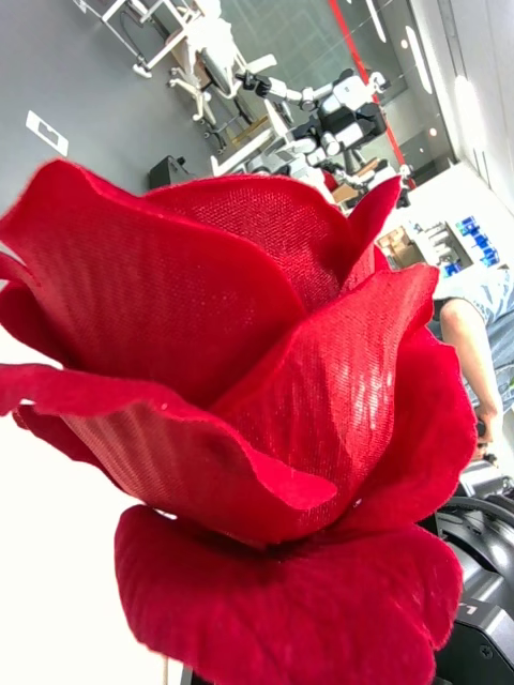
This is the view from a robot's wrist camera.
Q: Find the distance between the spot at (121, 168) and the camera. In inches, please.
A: Around 101.5 in
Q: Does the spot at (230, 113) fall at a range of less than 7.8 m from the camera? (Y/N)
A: Y
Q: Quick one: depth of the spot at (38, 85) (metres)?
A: Around 2.232 m
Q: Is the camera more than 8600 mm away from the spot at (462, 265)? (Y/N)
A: N
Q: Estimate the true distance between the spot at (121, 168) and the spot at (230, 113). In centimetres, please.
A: Around 304.7 cm
